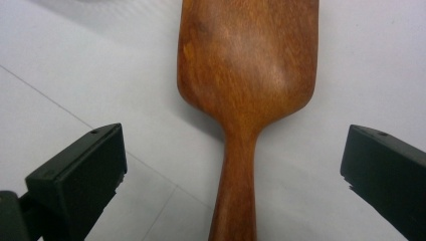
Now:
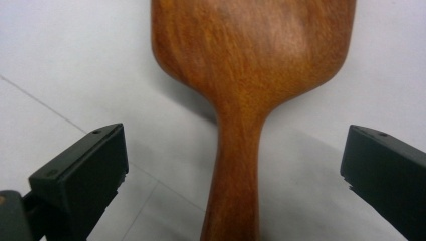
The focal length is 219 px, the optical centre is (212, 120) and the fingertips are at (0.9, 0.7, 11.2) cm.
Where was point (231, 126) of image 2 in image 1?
[233, 139]
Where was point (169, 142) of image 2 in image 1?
[185, 154]
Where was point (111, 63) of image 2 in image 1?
[141, 95]
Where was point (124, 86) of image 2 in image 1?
[151, 112]
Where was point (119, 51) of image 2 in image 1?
[148, 86]
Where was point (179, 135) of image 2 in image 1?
[194, 149]
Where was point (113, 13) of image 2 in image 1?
[145, 58]
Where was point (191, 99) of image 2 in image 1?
[204, 123]
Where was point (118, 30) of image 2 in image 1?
[148, 70]
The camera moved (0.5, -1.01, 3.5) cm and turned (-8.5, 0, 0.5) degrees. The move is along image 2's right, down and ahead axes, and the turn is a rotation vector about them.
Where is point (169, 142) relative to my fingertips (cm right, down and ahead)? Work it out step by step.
In image 1: (185, 154)
Lens distortion: small, but the parallax is too slight for a reliable depth
Depth ~ 11.8 cm
Right of the camera = (x - centre x) * depth / focal length = (169 - 212) * 11.8 / 219 = -2.3 cm
Down from the camera = (y - centre y) * depth / focal length = (142 - 120) * 11.8 / 219 = 1.2 cm
Offset = (right, down, depth) - fingertips = (-2.3, 1.2, 11.8) - (0.9, 0.7, 11.2) = (-3.2, 0.5, 0.6) cm
Would closing now pinch that exact spot? maybe
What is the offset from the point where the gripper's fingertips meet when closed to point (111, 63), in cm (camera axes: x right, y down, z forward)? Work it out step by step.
In image 1: (141, 95)
Lens distortion: small
Without the rotation = (141, 95) rotated by (8.5, 0, -0.5) degrees = (139, 62)
Parallax in x = 139 - 111 = 28 px
Pixels from centre = 139 - 212 = -73 px
Depth = (focal length * move right - pixels from centre * move ahead) / parallax = (219 * 0.5 - (-73) * 3.5) / 28 = (109.5 - (-255.5)) / 28 = 365 / 28 = 13.0 cm
Right of the camera = (x - centre x) * depth / focal length = (111 - 212) * 13.0 / 219 = -6.0 cm
Down from the camera = (y - centre y) * depth / focal length = (63 - 120) * 13.0 / 219 = -3.4 cm
Offset = (right, down, depth) - fingertips = (-6.0, -3.4, 13.0) - (0.9, 0.7, 11.2) = (-6.9, -4.1, 1.8) cm
Would closing now pinch that exact spot? no
